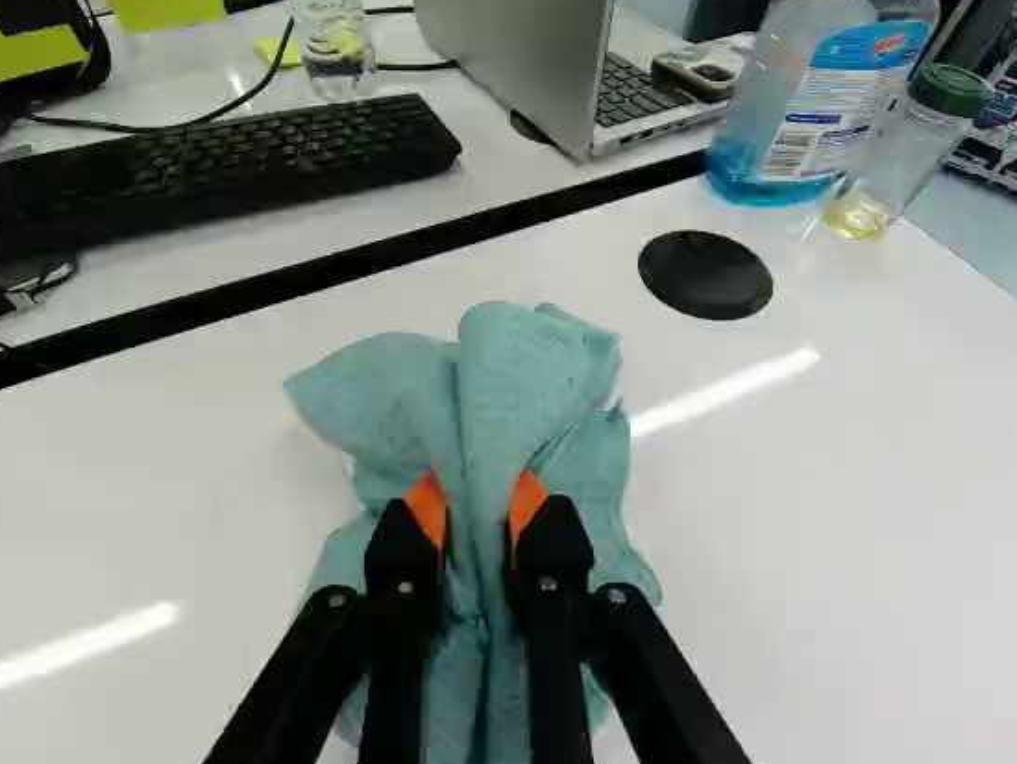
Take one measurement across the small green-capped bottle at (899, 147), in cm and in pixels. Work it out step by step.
True span ≈ 4.5 cm
Endpoints: (877, 132), (935, 172)
Span in the image = √((935 - 877)² + (172 - 132)²) = 70 px
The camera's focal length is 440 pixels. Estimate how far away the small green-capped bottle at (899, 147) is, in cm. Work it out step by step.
Distance = focal length · true span / span in the image = 440 · 4.5 / 70 = 28.3 cm
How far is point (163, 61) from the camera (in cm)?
48.6
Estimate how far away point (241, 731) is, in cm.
9.1
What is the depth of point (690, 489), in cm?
22.7
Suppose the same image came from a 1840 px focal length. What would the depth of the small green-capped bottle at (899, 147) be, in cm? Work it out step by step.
Distance = focal length · true span / span in the image = 1840 · 4.5 / 70 = 118.3 cm
